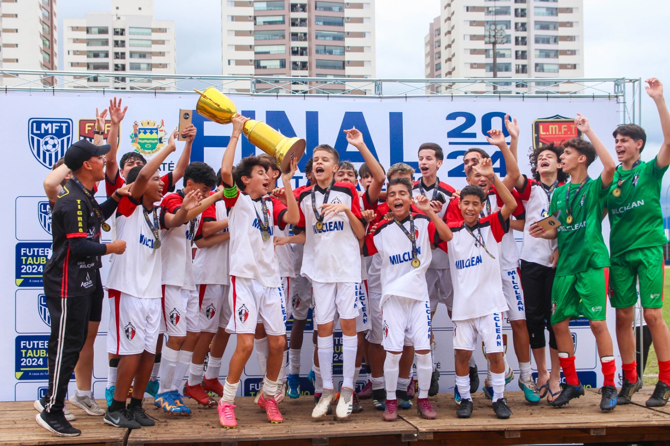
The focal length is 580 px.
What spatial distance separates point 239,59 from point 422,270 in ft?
216

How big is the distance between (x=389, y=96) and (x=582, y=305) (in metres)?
3.03

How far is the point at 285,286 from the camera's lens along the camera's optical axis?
18.5 feet

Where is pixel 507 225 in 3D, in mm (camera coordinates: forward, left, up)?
(4955, -1475, -24)

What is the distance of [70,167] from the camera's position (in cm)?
441

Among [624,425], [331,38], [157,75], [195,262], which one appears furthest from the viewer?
[331,38]

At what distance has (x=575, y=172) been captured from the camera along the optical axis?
510 cm

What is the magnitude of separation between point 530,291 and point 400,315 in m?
1.44

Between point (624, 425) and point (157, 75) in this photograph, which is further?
point (157, 75)

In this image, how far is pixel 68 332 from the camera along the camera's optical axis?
14.0ft

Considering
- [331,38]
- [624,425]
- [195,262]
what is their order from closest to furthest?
[624,425] < [195,262] < [331,38]

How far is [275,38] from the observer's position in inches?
2707

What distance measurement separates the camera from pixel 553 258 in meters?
5.30

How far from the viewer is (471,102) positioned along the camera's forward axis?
21.7 feet

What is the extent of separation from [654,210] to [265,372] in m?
3.70

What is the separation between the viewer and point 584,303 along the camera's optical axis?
4.88 meters

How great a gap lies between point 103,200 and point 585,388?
5636mm

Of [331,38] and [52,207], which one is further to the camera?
[331,38]

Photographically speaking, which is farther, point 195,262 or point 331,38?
point 331,38

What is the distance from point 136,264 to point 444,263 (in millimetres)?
2800

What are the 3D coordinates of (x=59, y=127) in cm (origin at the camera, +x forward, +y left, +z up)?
(623, 292, 102)

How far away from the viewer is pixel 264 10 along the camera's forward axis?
6852 cm

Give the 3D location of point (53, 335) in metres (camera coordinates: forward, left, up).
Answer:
(4.28, 2.05, -0.82)
